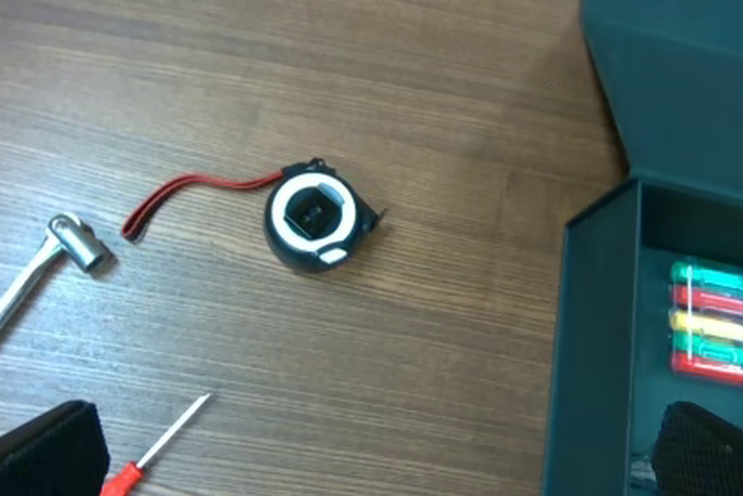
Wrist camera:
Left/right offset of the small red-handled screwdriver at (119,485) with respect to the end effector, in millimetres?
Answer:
Left: 129 mm.
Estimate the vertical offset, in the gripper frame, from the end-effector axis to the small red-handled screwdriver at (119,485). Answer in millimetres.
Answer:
Down: 169 mm.
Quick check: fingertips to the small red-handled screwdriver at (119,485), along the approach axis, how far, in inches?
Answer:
5.1 in.
